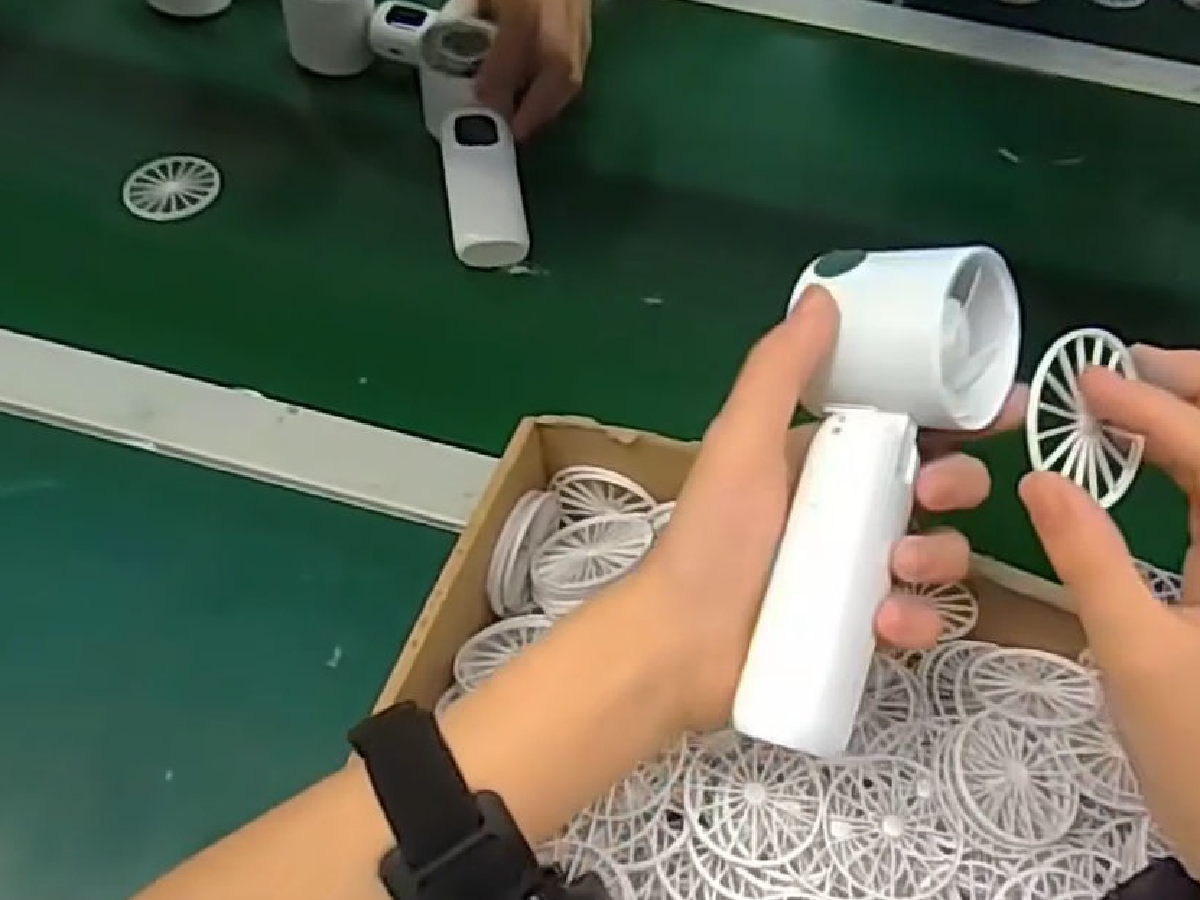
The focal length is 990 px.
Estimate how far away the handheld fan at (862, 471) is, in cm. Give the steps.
Edge pixels: (914, 251), (839, 756)
Real span: about 14.9 cm
Span in the image = sqrt((914 - 839)^2 + (756 - 251)^2) = 511 px
Depth = focal length * real span / span in the image = 990 * 14.9 / 511 = 28.9 cm
